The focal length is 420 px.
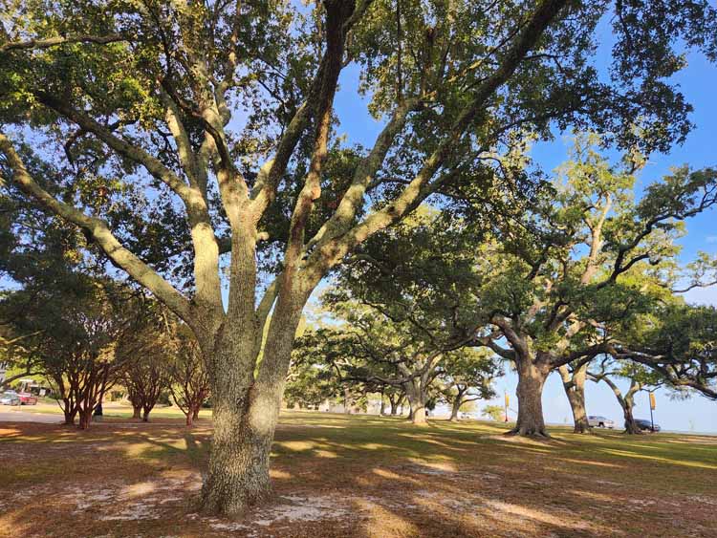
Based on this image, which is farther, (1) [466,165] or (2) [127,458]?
(2) [127,458]

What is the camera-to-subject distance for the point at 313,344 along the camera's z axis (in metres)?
21.3

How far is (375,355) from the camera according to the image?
23750 millimetres

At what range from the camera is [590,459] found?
45.2ft

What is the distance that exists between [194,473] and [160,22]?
863cm

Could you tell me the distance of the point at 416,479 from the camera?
8.79 meters

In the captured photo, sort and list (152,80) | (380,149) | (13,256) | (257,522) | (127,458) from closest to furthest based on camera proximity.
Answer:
(257,522) < (152,80) < (380,149) < (127,458) < (13,256)

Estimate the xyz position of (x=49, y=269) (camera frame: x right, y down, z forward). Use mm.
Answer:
(-10269, 0, 13930)

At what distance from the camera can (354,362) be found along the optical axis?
29.0 m

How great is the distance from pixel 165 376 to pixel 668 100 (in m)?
26.4

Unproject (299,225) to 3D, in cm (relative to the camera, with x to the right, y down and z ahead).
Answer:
(-101, -74, 718)

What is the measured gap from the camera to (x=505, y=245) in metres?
12.2

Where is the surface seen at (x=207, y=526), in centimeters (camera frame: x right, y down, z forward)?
(-189, 323, 527)

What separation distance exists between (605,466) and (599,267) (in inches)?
586

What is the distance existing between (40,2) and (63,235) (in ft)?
21.9

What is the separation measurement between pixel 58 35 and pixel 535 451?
58.5 feet

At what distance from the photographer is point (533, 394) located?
66.2 ft

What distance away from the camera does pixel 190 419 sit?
2283 centimetres

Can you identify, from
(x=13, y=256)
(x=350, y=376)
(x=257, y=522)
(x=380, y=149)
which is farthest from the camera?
(x=350, y=376)

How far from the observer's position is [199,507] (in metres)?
6.00

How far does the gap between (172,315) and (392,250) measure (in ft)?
40.5

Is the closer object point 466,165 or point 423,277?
point 466,165

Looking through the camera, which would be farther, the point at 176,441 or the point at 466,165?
the point at 176,441
